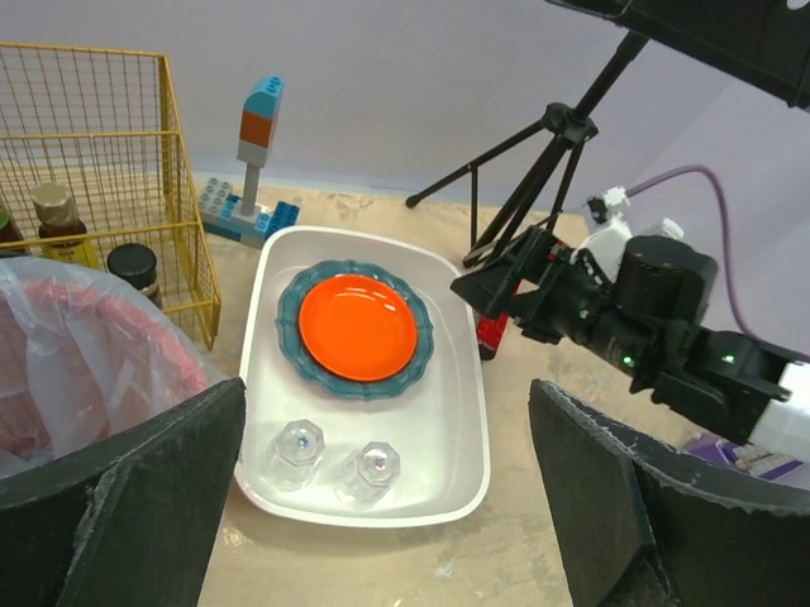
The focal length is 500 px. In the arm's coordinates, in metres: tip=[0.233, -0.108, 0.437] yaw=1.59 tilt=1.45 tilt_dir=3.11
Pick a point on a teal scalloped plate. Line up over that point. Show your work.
Teal scalloped plate: pixel (367, 391)
Spot straight below the gripper: (253, 566)
Error right in the picture ≈ 0.098 m
Error up in the picture ≈ 0.185 m
Picture right, in the arm's axes = (cos(yaw), sin(yaw)) = (cos(1.59), sin(1.59)) = (-0.019, 1.000)
Picture up, in the arm's axes = (-sin(yaw), cos(yaw)) = (-1.000, -0.019)
Move = error right × picture right + error up × picture up = 0.098 × (-0.019, 1.000) + 0.185 × (-1.000, -0.019) = (-0.187, 0.094) m
Target = tip + move = (0.233, -0.108) + (-0.187, 0.094) = (0.046, -0.014) m
Length of the move = √((-0.187)² + 0.094²) = 0.209 m
Lined up already (within 0.02 m)? 0.209 ≥ 0.02, so no
